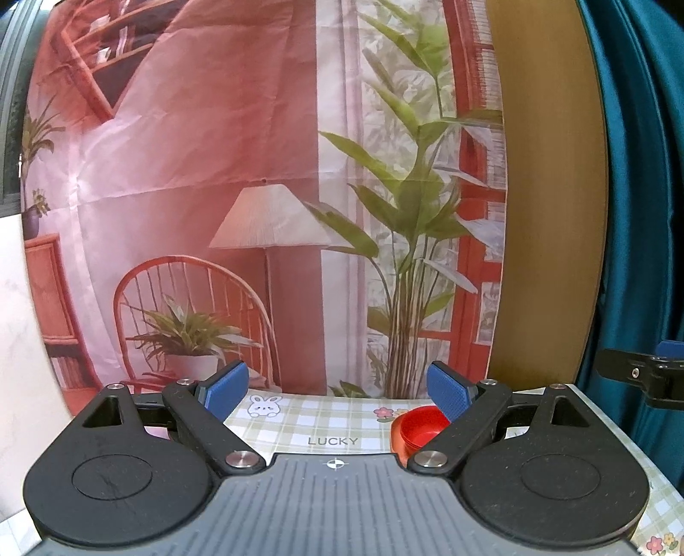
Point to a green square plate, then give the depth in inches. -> not visible
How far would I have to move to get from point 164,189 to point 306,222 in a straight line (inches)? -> 11.7 in
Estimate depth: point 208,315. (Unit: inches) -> 25.1 in
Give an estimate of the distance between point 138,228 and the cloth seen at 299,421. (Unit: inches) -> 20.1 in
